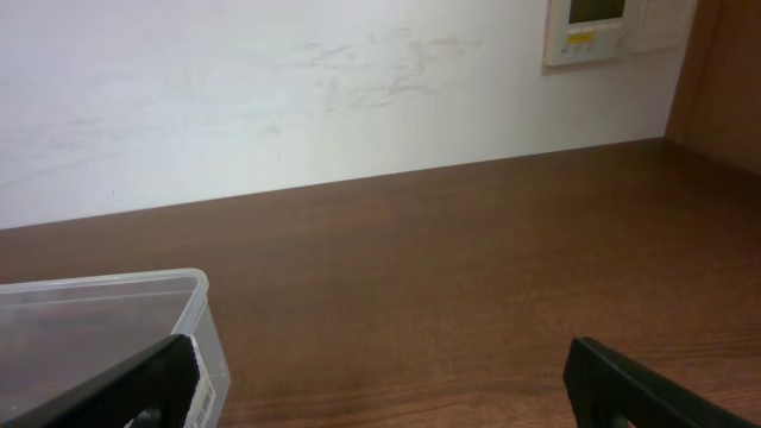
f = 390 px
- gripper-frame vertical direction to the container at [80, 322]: down
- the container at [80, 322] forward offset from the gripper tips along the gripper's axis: 14.7 cm
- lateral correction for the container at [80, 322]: left
